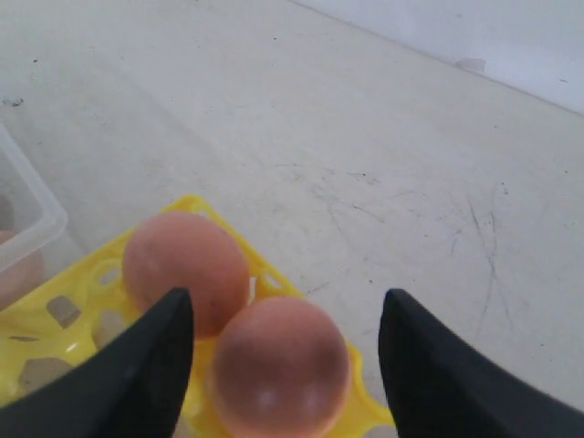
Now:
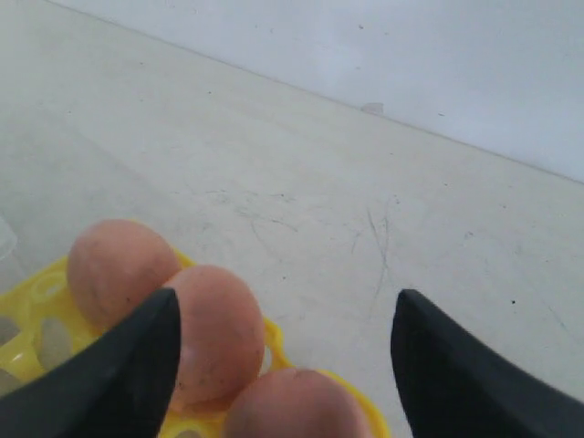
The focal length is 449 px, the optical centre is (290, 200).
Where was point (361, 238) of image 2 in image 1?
[462, 237]
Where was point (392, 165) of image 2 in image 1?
[497, 142]
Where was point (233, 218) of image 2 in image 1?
[307, 200]
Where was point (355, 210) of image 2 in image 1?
[453, 199]
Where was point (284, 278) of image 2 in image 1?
[370, 282]
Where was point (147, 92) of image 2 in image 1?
[205, 37]
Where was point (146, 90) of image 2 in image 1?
[203, 34]
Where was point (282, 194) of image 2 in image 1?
[363, 173]
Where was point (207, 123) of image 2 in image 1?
[273, 78]
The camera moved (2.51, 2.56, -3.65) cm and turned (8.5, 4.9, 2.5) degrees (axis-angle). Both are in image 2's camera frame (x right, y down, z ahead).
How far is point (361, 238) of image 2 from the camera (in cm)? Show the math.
In image 1: (462, 237)
Lens distortion: small
Without the rotation = (462, 237) rotated by (-8.5, -4.9, -2.5) degrees = (425, 297)
Disparity in x = 425 - 361 = 64 px
Pixels from centre = 425 - 290 = 135 px
Depth = (focal length * move right - pixels from centre * move ahead) / disparity = (449 * 2.51 - 135 * (-3.65)) / 64 = (1126.99 - (-492.75)) / 64 = 1619.74 / 64 = 25.3 cm
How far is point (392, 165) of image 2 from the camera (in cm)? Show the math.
In image 1: (497, 142)
Lens distortion: small
Without the rotation = (497, 142) rotated by (-8.5, -4.9, -2.5) degrees = (449, 202)
Disparity in x = 449 - 392 = 57 px
Pixels from centre = 449 - 290 = 159 px
Depth = (focal length * move right - pixels from centre * move ahead) / disparity = (449 * 2.51 - 159 * (-3.65)) / 57 = (1126.99 - (-580.35)) / 57 = 1707.34 / 57 = 30.0 cm
